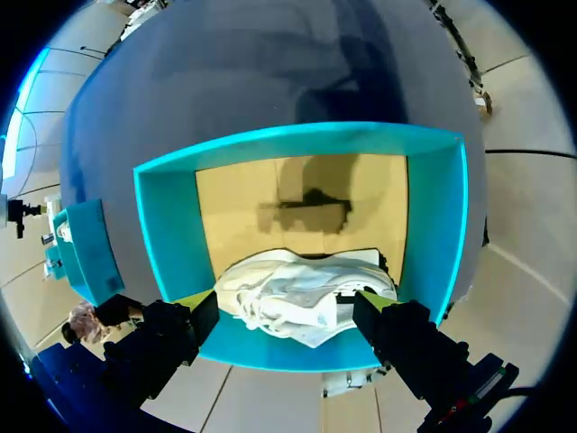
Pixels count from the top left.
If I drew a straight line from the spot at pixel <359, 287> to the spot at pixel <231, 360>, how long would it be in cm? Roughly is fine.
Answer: Around 22 centimeters
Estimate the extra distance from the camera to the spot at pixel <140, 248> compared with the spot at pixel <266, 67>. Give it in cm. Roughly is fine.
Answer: Around 13 centimeters
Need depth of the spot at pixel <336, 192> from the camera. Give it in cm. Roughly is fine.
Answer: Around 28 centimeters
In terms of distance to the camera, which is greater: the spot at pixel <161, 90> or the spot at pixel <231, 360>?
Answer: The spot at pixel <161, 90>
